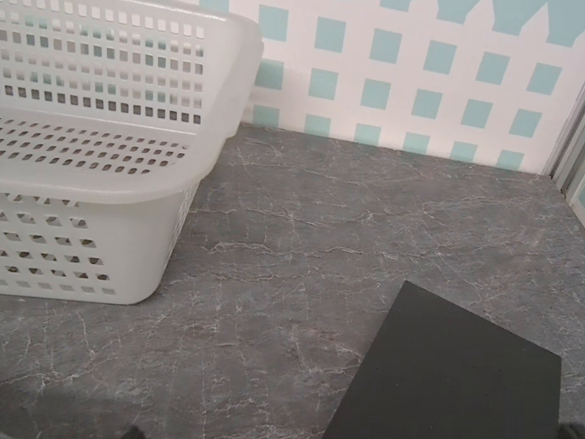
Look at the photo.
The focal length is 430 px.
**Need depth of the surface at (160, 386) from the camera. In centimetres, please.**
22.9

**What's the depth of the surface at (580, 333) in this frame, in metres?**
0.279

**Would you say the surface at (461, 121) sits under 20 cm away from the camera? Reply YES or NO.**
NO

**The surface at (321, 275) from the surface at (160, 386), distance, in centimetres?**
11.9

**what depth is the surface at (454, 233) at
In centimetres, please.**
35.3

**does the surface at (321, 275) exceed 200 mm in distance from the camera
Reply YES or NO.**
YES

